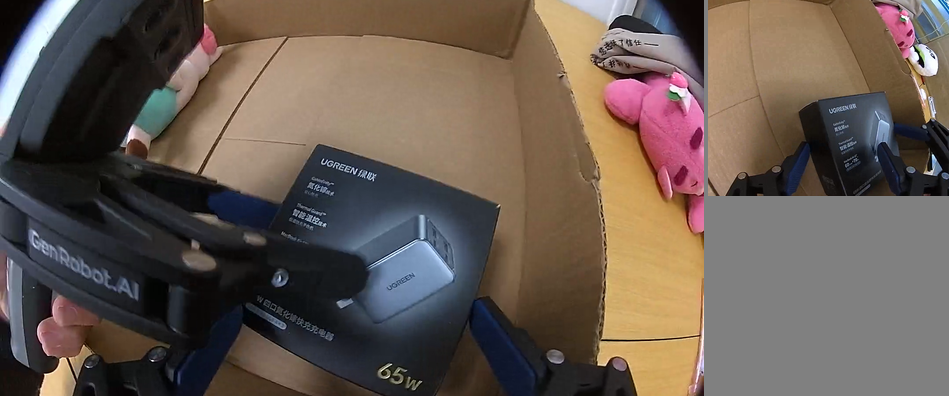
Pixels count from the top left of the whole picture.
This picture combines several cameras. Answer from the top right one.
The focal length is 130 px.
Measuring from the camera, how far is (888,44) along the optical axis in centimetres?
16.2

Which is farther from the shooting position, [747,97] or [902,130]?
[902,130]

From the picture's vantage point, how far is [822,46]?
183mm

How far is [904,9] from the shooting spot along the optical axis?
326 millimetres

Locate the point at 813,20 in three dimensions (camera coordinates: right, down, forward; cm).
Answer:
(-2.9, -13.4, 19.1)

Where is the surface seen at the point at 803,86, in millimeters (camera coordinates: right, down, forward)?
(-29, -14, 148)

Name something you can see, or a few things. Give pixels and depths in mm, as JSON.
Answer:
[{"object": "cardboard container", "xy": [783, 54], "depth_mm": 144}, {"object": "black charger box", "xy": [856, 145], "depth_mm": 103}]

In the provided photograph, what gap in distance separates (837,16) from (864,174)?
0.268m

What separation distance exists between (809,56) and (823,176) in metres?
0.145

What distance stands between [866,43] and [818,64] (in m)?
0.091

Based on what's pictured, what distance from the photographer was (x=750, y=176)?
0.209 ft

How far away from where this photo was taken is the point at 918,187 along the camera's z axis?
4.3 cm

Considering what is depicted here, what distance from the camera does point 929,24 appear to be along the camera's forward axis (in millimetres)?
444

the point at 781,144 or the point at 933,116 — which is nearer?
the point at 781,144

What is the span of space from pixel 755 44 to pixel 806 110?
0.338 ft

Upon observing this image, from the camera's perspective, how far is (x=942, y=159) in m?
0.092

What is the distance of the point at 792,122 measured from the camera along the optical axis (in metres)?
0.128

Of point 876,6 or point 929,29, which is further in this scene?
point 929,29
